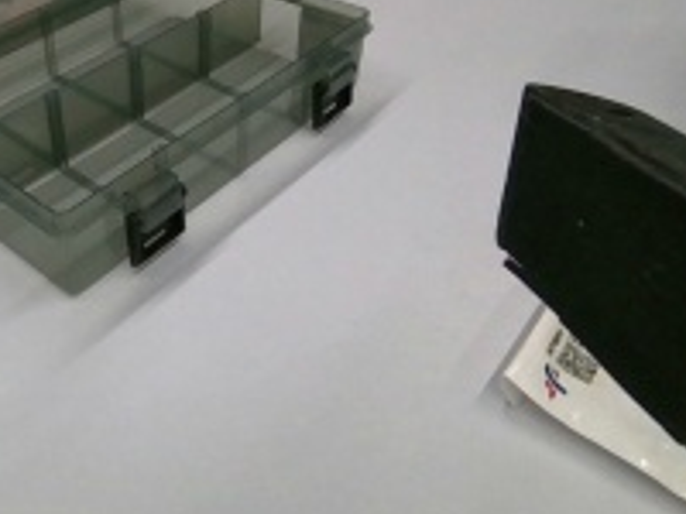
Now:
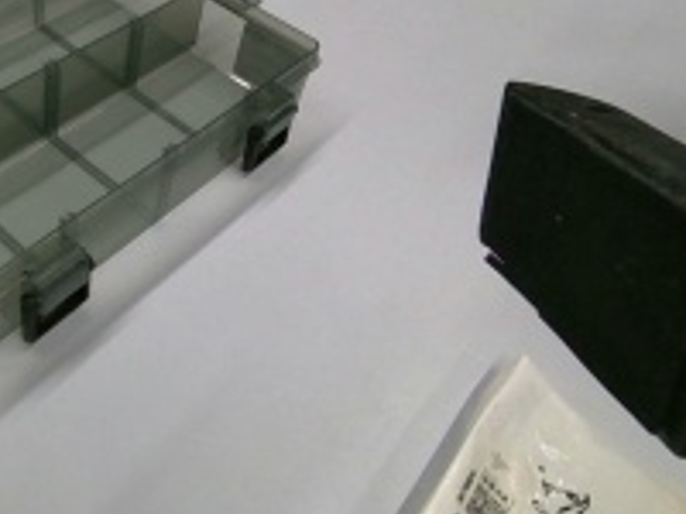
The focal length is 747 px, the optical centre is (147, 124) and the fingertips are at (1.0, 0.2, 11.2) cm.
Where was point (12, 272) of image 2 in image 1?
[114, 192]
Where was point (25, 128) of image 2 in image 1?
[117, 117]
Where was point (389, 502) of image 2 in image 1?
[485, 365]
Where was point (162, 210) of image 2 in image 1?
[244, 165]
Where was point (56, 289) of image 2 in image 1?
[156, 208]
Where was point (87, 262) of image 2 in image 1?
[180, 189]
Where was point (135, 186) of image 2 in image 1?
[213, 130]
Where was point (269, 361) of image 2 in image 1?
[355, 270]
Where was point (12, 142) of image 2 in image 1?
[106, 127]
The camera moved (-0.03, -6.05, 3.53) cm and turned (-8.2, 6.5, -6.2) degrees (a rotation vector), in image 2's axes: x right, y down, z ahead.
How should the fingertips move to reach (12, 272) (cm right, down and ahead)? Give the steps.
Match in image 1: (114, 192)
Lens distortion: small
With the camera's turn undone = (114, 192) rotated by (8.2, -6.5, 6.2) degrees = (27, 77)
Shift in y = 77 - 272 = -195 px
Pixels from centre = 77 - 124 = -47 px
Depth = (focal length * move down - pixels from centre * move ahead) / shift = (747 * (-6.05) - (-47) * 3.53) / (-195) = (-4519.35 - (-165.91)) / (-195) = -4353.44 / (-195) = 22.3 cm
Right of the camera = (x - centre x) * depth / focal length = (12 - 147) * 22.3 / 747 = -4.0 cm
Down from the camera = (y - centre y) * depth / focal length = (272 - 124) * 22.3 / 747 = 4.4 cm
Offset = (right, down, depth) - fingertips = (-4.0, 4.4, 22.3) - (1.0, 0.2, 11.2) = (-5.0, 4.2, 11.1) cm
Would closing now pinch that exact spot? no
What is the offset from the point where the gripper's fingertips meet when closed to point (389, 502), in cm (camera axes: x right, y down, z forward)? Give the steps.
Match in image 1: (485, 365)
Lens distortion: small
With the camera's turn undone = (485, 365) rotated by (8.2, -6.5, 6.2) degrees = (357, 272)
Shift in y = 272 - 502 = -230 px
Pixels from centre = 272 - 124 = 148 px
Depth = (focal length * move down - pixels from centre * move ahead) / shift = (747 * (-6.05) - 148 * 3.53) / (-230) = (-4519.35 - 522.44) / (-230) = -5041.79 / (-230) = 21.9 cm
Right of the camera = (x - centre x) * depth / focal length = (389 - 147) * 21.9 / 747 = 7.1 cm
Down from the camera = (y - centre y) * depth / focal length = (502 - 124) * 21.9 / 747 = 11.1 cm
Offset = (right, down, depth) - fingertips = (7.1, 11.1, 21.9) - (1.0, 0.2, 11.2) = (6.1, 10.9, 10.7) cm
Would closing now pinch that exact spot? no
